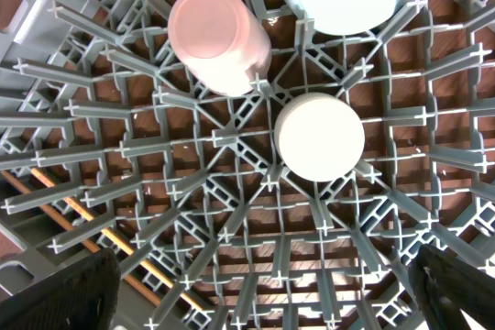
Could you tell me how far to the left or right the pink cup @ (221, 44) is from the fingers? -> 2.6 cm to the left
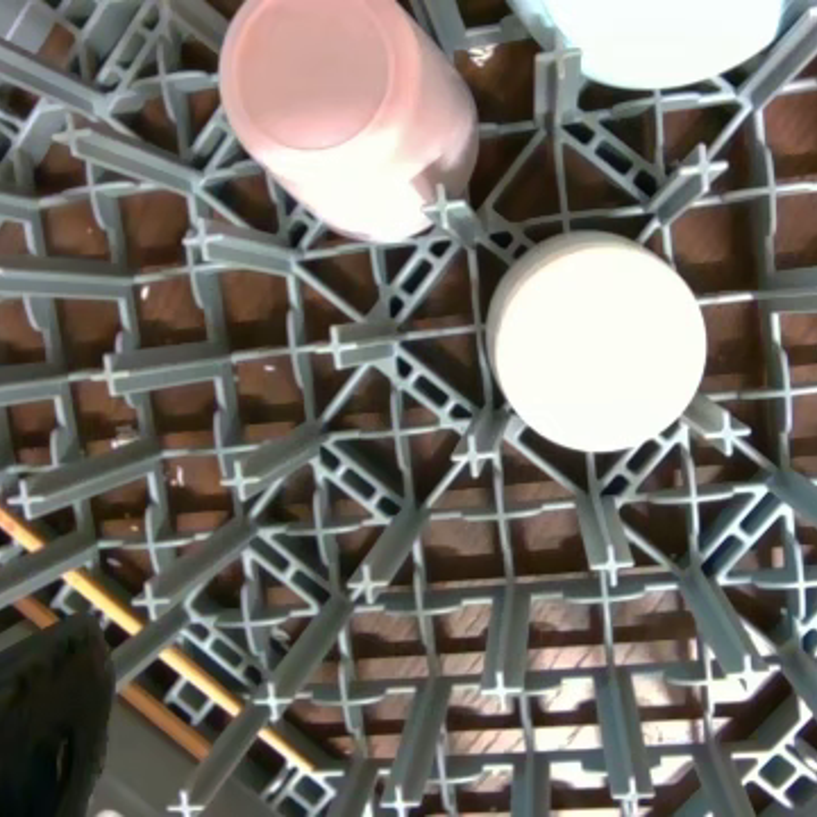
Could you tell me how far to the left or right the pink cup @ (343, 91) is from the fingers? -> 3.2 cm to the left
